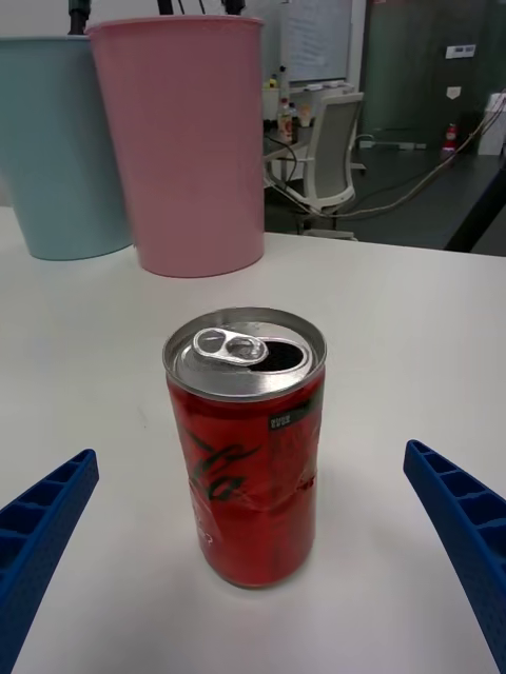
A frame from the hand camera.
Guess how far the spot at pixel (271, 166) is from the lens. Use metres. 2.447
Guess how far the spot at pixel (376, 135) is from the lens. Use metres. 6.396
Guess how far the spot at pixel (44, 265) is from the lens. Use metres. 0.491
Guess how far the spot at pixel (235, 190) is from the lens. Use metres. 0.401
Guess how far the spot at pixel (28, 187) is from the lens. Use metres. 0.458
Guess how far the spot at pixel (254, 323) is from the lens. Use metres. 0.147
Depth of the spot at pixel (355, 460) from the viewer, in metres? 0.219
